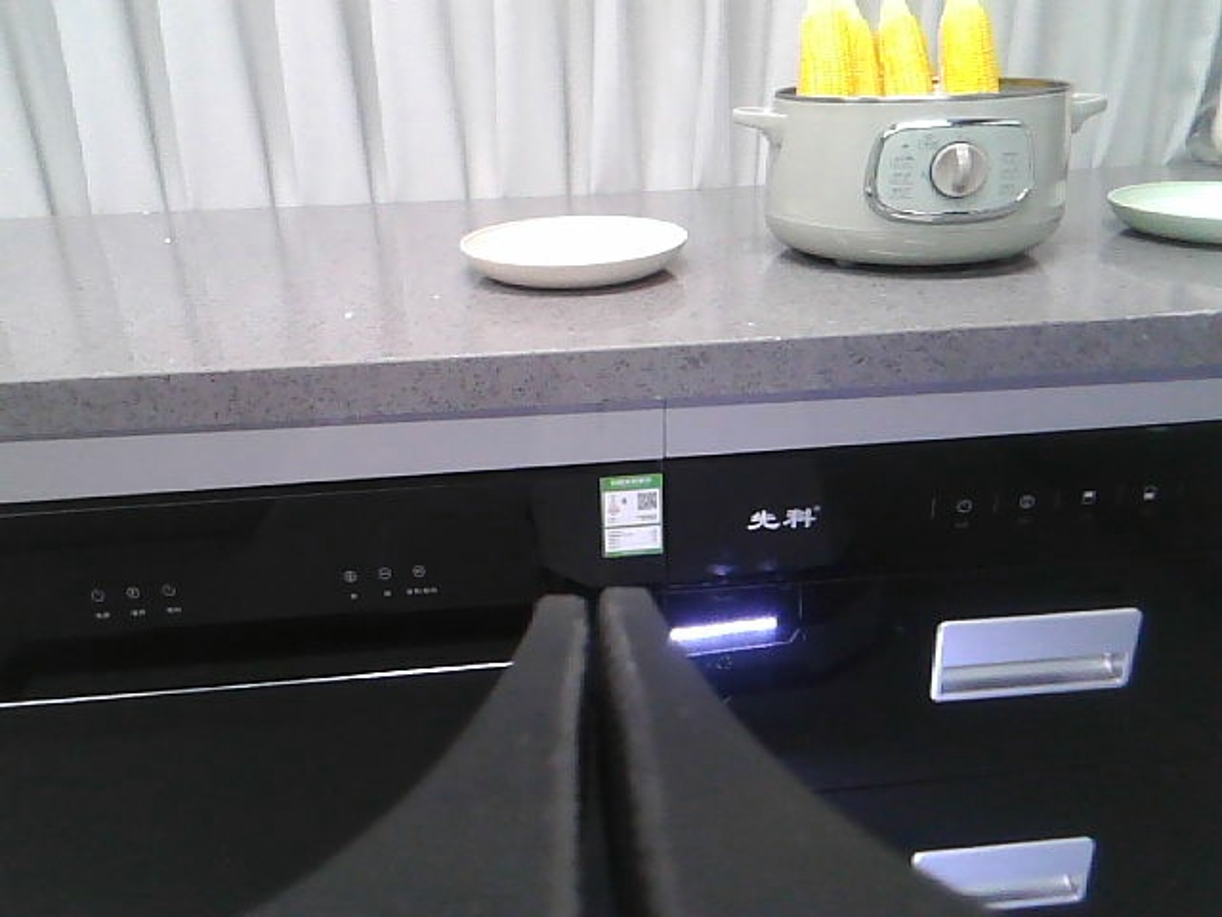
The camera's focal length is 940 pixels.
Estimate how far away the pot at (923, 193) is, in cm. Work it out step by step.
Actual size: about 12.3 cm
Endpoints: (919, 98), (927, 264)
Size in the image = sqrt((927 - 919)^2 + (264 - 98)^2) = 166 px
Depth = focal length * actual size / size in the image = 940 * 12.3 / 166 = 69.7 cm
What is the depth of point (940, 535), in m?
0.704
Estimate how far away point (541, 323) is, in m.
0.679
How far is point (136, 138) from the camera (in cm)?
115.1
